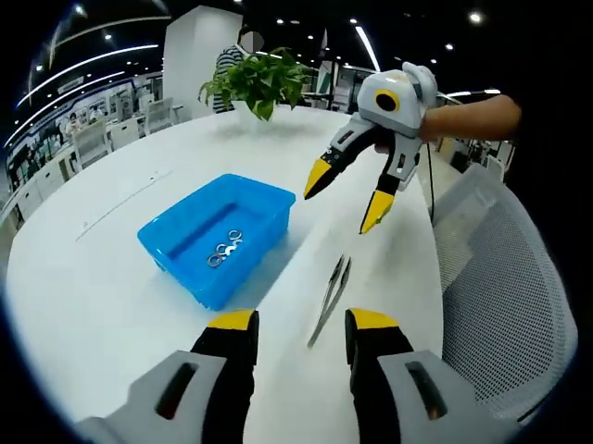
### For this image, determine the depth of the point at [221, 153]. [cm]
About 48.6 centimetres from the camera.

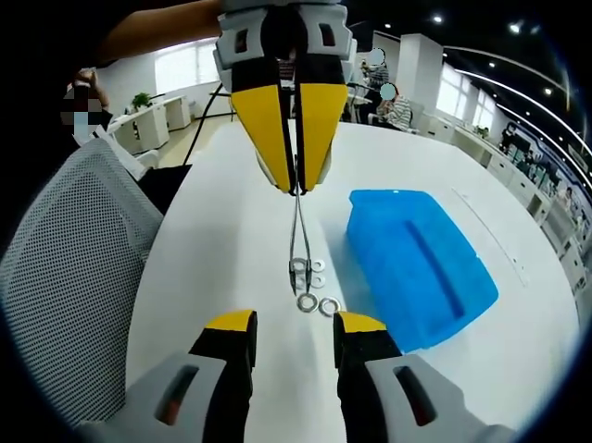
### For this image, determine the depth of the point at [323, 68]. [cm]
About 6.7 centimetres from the camera.

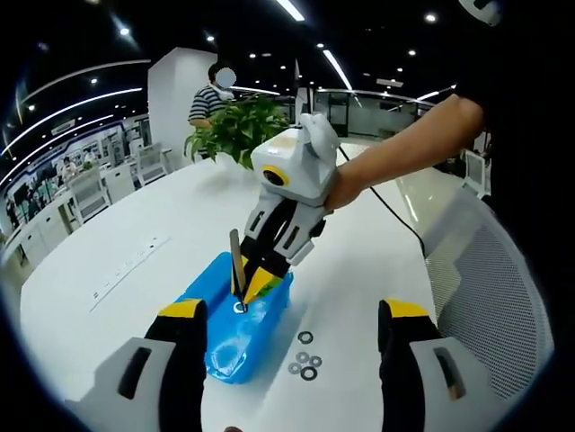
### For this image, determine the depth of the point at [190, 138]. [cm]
About 59.5 centimetres from the camera.

